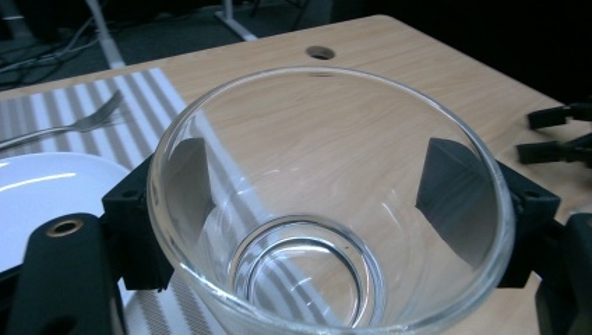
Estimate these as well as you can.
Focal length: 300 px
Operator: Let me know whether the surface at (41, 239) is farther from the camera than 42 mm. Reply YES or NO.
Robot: YES
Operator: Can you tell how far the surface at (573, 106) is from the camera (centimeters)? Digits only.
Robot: 36.8
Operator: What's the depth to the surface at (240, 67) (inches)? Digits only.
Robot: 17.6
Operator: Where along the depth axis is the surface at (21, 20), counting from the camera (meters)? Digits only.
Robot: 1.730
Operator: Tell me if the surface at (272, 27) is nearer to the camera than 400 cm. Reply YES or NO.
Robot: YES
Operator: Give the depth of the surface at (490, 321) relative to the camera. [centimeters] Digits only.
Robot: 23.1
